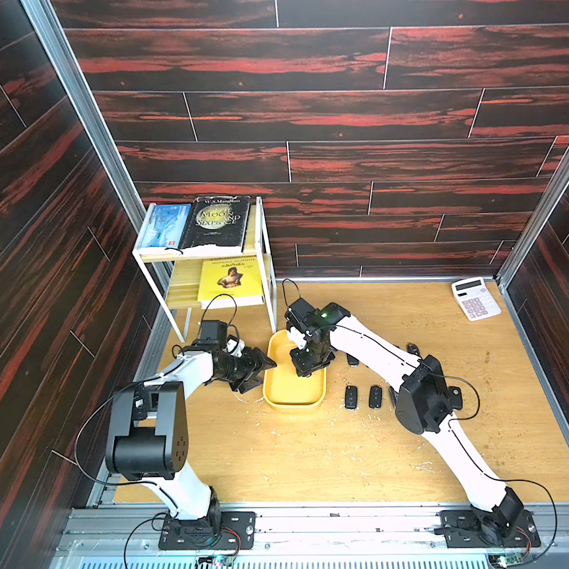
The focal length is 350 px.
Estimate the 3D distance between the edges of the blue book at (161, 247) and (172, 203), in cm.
15.4
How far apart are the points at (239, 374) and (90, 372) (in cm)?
36.6
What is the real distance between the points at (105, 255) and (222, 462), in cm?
60.6
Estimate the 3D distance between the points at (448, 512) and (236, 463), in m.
0.500
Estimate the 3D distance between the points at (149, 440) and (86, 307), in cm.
51.2
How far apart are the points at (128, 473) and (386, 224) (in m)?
0.913
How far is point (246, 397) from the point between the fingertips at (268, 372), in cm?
9.7
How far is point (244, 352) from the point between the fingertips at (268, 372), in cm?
10.6
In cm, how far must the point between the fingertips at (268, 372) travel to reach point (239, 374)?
12.2
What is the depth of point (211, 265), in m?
1.011
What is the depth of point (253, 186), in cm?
97.2
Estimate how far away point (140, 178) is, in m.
0.953
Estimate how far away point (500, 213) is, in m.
1.050
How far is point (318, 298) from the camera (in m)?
1.202
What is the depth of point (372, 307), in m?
1.161
